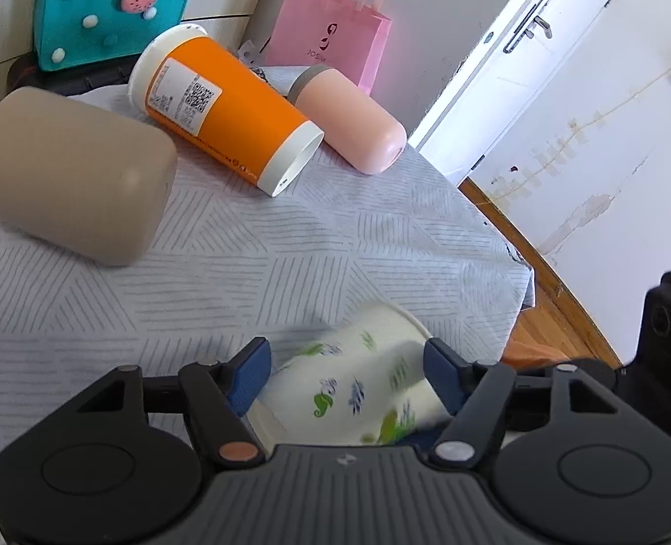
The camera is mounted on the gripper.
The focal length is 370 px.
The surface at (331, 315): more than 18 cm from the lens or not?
Yes

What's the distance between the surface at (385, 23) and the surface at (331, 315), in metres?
That's roughly 0.745 m.

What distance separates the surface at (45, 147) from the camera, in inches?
Roughly 4.8 in from the viewpoint.

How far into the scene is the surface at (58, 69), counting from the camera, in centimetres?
Maybe 42.7 cm.

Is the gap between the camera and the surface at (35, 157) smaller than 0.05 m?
No

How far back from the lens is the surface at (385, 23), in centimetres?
It's 68.5 cm away.

